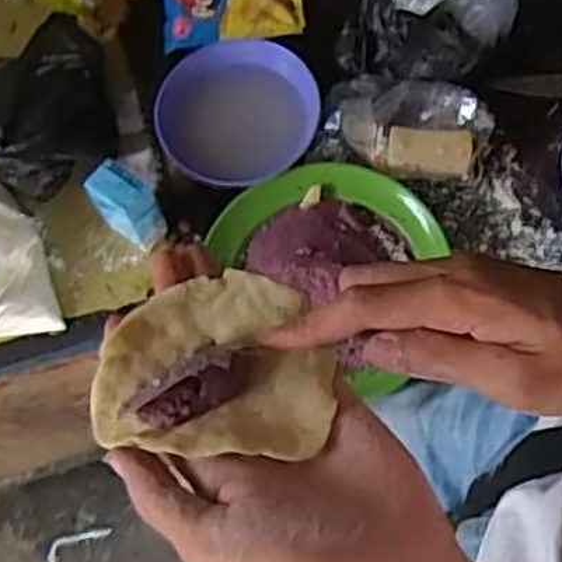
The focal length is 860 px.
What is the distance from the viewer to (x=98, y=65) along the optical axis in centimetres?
82.6

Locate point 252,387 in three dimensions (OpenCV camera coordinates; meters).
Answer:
(-0.011, 0.045, 0.369)

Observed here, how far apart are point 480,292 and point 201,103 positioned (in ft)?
1.66

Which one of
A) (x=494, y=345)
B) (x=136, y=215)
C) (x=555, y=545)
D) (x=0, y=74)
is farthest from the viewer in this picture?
(x=0, y=74)

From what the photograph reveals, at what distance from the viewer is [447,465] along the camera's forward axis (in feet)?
2.32

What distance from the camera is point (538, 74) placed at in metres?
0.80

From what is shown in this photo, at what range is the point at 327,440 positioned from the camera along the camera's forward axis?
35.4 centimetres

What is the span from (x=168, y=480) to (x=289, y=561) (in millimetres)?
61

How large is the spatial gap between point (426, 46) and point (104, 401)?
0.48 meters

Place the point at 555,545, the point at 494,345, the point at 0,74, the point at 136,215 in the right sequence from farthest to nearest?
the point at 0,74, the point at 136,215, the point at 555,545, the point at 494,345

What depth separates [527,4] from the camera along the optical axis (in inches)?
32.72

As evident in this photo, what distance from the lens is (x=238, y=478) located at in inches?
13.39

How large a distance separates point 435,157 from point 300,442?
18.16 inches

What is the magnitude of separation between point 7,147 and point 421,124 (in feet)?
1.23

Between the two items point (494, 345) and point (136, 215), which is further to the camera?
point (136, 215)

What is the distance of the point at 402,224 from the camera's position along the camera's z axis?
2.458 ft

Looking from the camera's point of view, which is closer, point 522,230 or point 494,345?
point 494,345

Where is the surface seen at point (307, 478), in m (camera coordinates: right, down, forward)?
(0.011, 0.077, 0.341)

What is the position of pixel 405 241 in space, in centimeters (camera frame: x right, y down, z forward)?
(11.0, -3.5, 74.4)

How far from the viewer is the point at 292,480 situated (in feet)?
1.12

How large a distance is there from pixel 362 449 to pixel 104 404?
11.5 cm

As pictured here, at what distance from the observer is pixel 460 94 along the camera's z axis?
0.76 metres

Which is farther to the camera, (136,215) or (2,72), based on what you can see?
(2,72)
